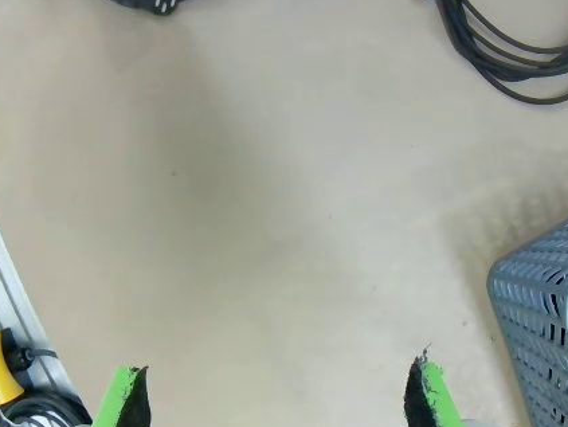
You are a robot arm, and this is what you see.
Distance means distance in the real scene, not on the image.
Now find how far the point at <447, 328> is from the point at <369, 379>. Reply in plain English.
It comes to 0.066 m.
I want to know how far the point at <369, 379> is from the camera. Reply in plain English.
I'd estimate 0.322 m.
Say the depth of the point at <447, 328>. Reply in plain English.
Estimated at 0.321 m.
Camera-to-point at <298, 133> range? Reply in plain English.
It's roughly 0.323 m from the lens.
What's the distance from my viewpoint to the point at <496, 90>? Reply in plain English.
Around 0.322 m.
